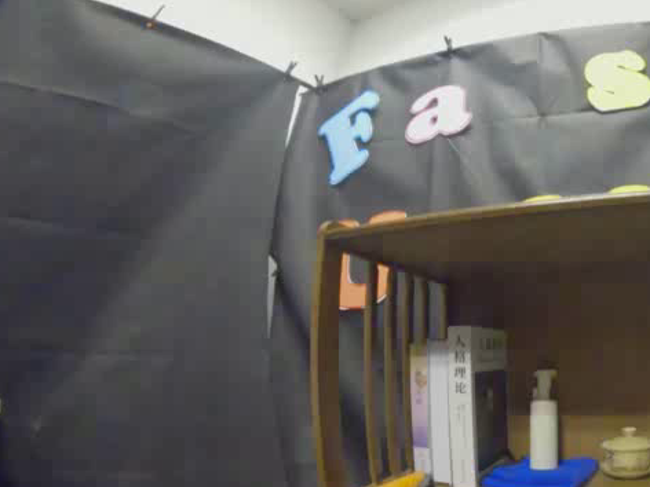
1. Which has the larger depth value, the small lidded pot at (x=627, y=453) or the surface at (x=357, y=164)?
The surface at (x=357, y=164).
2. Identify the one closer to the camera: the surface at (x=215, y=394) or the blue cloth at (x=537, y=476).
The blue cloth at (x=537, y=476).
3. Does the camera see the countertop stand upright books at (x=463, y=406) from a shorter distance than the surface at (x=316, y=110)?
Yep.
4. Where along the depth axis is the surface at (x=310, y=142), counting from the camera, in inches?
65.5 in.
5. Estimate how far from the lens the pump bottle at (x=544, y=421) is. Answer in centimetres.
54.1 cm.
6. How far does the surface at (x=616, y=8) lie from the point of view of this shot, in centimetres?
138.1 cm.
